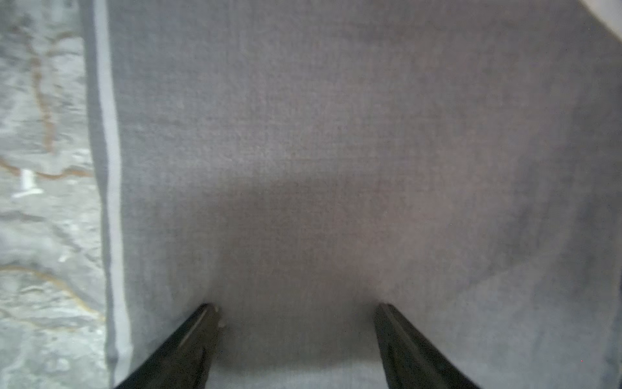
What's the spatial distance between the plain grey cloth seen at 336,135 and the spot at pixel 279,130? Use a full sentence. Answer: A string stretched from the plain grey cloth seen at 336,135 to the spot at pixel 279,130 would measure 0.024 metres.
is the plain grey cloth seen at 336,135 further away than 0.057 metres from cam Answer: Yes
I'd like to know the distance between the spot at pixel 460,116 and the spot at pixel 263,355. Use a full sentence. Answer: As the crow flies, the spot at pixel 460,116 to the spot at pixel 263,355 is 0.136 metres.
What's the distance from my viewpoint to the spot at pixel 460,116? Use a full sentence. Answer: The camera is separated from the spot at pixel 460,116 by 0.094 metres.
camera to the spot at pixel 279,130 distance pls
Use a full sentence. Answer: The distance between the lens and the spot at pixel 279,130 is 0.091 metres.
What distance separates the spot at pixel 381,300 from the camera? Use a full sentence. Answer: From where the picture was taken, the spot at pixel 381,300 is about 0.106 metres away.
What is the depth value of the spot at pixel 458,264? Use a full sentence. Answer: From where the picture was taken, the spot at pixel 458,264 is about 0.106 metres away.
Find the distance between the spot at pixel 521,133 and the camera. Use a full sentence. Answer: In this image, the depth of the spot at pixel 521,133 is roughly 0.097 metres.
